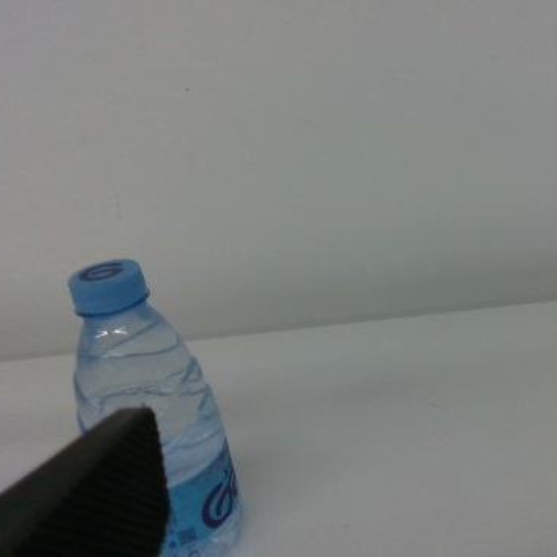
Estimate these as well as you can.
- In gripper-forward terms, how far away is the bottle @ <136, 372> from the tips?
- 0.188 m.
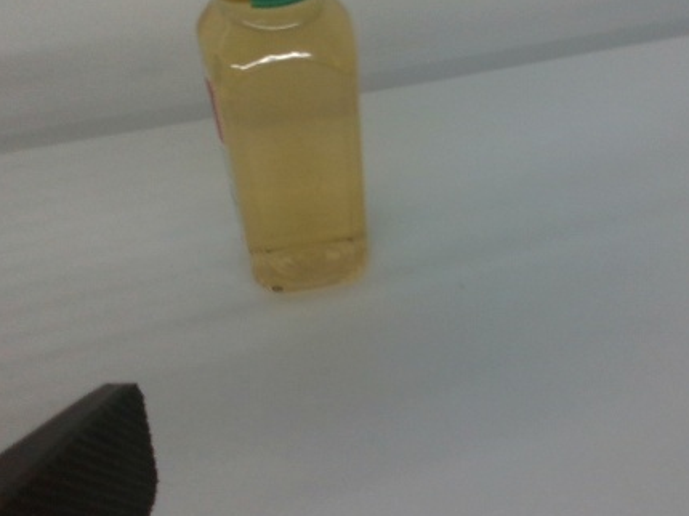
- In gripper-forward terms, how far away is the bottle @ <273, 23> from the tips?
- 0.191 m.
